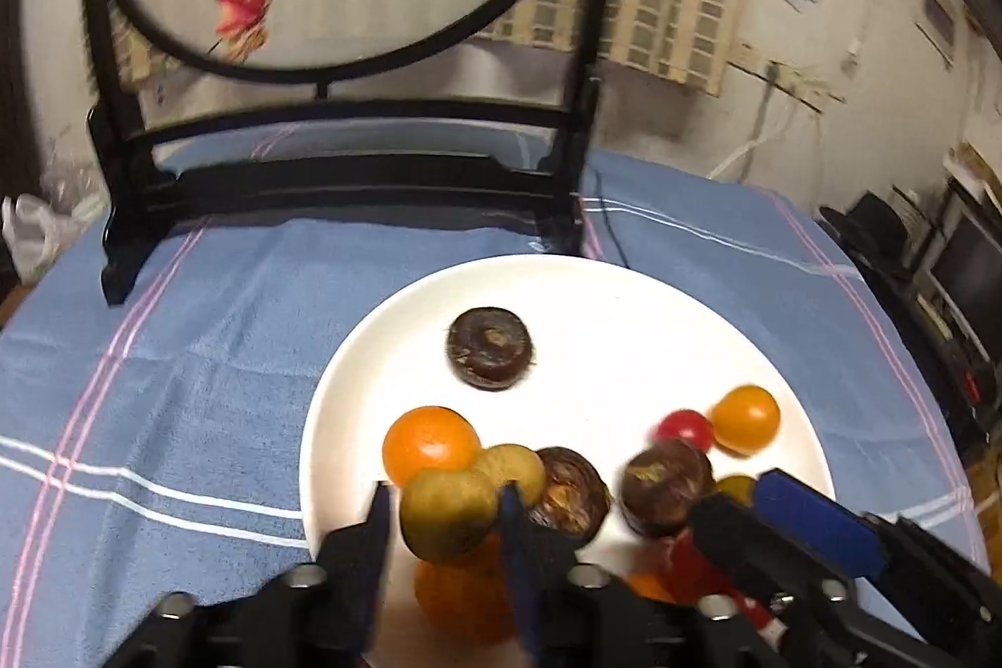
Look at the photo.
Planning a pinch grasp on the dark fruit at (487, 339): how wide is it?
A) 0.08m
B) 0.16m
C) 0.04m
C)
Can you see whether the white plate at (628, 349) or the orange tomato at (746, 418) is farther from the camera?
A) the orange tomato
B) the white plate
B)
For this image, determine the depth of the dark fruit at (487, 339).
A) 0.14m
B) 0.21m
B)
